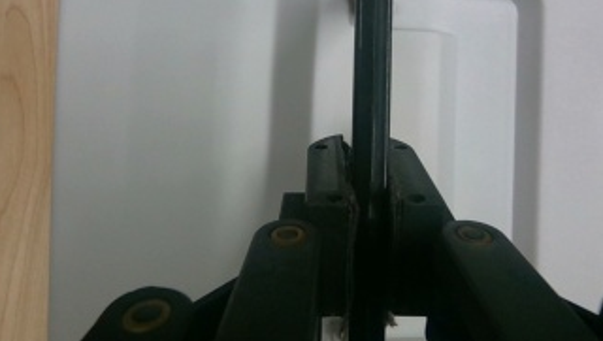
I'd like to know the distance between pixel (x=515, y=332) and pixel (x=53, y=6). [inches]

12in

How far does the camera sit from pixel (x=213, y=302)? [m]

0.07m

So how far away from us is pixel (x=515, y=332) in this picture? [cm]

5cm

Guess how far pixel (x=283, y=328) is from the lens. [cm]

5cm

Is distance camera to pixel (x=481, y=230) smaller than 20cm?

Yes

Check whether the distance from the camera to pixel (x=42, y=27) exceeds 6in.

Yes

